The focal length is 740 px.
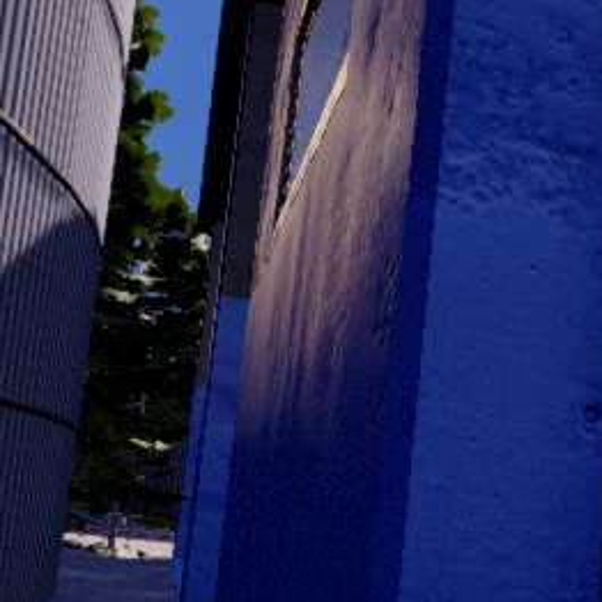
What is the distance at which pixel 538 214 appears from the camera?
171cm

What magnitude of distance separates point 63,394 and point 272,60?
21.1 feet

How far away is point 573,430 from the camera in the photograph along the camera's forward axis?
159 centimetres

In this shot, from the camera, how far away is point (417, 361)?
5.16 ft

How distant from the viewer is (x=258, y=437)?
805 centimetres

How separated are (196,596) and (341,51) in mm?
7732

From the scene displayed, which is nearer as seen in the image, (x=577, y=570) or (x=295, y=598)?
(x=577, y=570)

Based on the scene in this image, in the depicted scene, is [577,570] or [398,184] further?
[398,184]

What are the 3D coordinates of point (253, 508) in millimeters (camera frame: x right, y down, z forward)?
(-502, 2238, 7528)

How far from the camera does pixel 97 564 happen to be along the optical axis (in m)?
16.8

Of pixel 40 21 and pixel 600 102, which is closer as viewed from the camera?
pixel 600 102

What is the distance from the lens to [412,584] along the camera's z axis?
144 cm

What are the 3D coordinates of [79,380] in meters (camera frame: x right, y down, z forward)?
(-3.62, 1.37, 11.92)

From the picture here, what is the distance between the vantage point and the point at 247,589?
23.4 feet

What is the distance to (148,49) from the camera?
2237cm

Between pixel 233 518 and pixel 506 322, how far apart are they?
8.56 meters

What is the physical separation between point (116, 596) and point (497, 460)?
12173 millimetres

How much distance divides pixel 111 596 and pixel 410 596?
12.1m

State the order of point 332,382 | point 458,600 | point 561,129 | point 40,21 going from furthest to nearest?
point 40,21
point 332,382
point 561,129
point 458,600

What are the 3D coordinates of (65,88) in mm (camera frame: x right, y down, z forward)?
(-3108, -2666, 10348)

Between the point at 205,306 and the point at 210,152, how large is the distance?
507 cm

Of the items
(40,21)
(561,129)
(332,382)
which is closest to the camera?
(561,129)

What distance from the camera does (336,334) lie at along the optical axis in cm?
224
